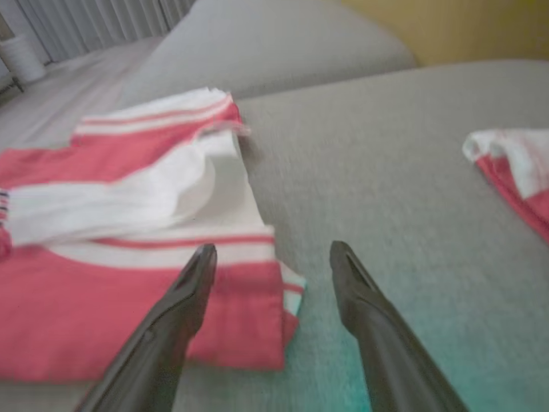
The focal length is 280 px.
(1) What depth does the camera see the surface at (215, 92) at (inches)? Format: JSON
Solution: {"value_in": 10.8}
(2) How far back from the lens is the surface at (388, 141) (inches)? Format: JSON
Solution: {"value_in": 7.8}
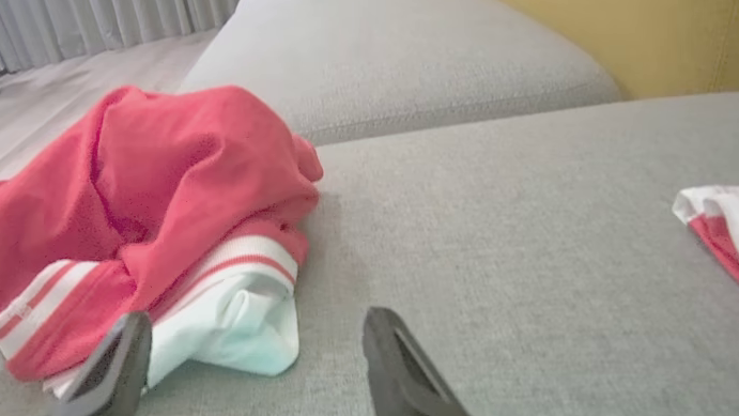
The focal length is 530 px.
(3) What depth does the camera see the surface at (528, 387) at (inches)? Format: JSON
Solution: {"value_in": 7.5}
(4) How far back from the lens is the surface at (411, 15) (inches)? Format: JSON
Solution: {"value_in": 33.5}
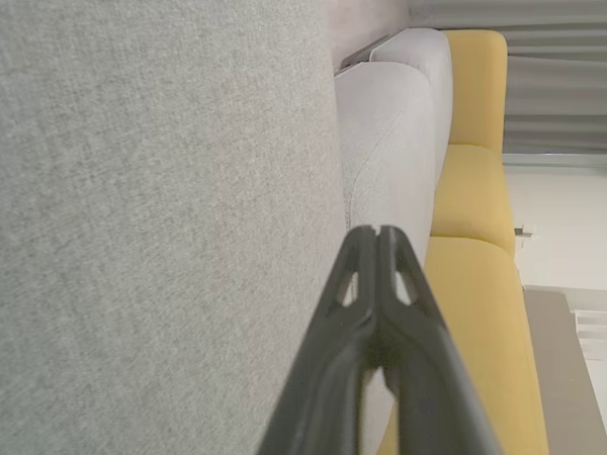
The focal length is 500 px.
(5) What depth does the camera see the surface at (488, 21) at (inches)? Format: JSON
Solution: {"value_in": 127.1}
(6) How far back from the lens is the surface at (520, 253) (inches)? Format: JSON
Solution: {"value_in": 87.7}
